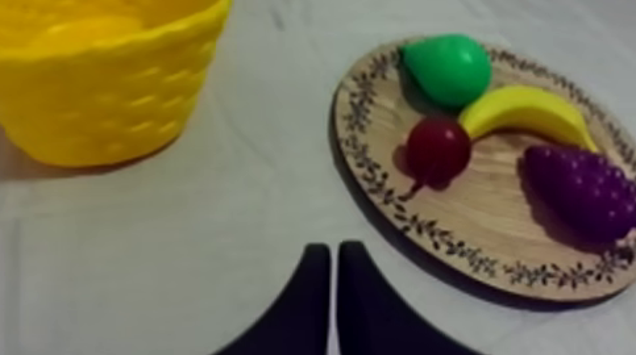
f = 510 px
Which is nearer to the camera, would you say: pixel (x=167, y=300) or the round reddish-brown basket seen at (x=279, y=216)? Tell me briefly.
I can't see the round reddish-brown basket here.

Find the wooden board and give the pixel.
(x=487, y=197)

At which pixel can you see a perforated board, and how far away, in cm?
I can't spot any perforated board.

